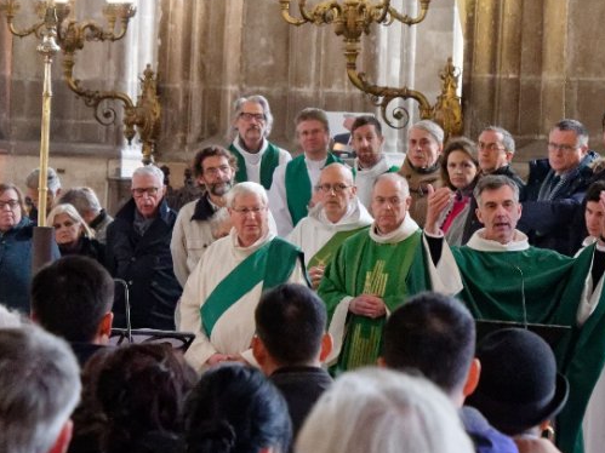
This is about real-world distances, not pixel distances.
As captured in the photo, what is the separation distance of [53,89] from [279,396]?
25483 millimetres

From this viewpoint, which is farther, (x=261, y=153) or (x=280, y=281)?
(x=261, y=153)

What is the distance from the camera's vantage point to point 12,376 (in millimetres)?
7430

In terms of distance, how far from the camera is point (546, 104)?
2983cm

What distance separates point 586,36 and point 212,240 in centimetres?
916

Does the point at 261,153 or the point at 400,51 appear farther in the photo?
the point at 400,51

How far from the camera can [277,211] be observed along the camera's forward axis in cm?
2112

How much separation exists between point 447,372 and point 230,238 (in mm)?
6557

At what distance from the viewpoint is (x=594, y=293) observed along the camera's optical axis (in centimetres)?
1625

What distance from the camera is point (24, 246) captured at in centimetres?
2032

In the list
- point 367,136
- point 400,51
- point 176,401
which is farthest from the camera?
point 400,51

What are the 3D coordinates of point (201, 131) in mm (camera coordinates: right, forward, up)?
(-793, 30395, 750)

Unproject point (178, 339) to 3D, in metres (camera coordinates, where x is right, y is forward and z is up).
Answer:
(-0.52, 16.26, -0.48)

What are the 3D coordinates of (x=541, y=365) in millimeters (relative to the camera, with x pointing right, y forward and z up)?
(584, 9442, -340)

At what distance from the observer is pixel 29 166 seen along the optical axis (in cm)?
3394

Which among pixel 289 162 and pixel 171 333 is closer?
pixel 171 333

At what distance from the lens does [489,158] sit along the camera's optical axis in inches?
799

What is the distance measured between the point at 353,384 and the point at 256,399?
102 centimetres

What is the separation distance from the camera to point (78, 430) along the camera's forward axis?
9.54 m

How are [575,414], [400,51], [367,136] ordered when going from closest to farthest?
[575,414] < [367,136] < [400,51]

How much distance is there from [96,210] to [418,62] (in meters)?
10.2

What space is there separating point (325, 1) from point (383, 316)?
1086 cm

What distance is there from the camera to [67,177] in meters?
33.0
